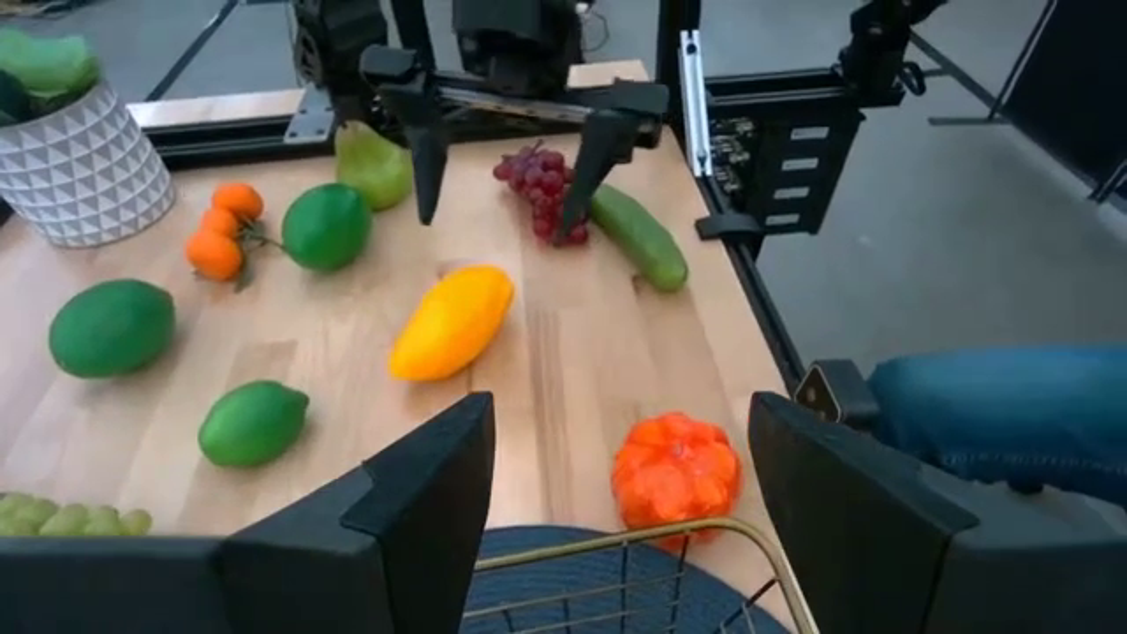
The longest measurement of the orange-yellow oval fruit is around 10.4 centimeters.
The estimated width of the orange-yellow oval fruit is 5.8 centimeters.
When the orange-yellow oval fruit and the cucumber @ x=631, y=228 are compared by distance to the camera, the closer is the orange-yellow oval fruit.
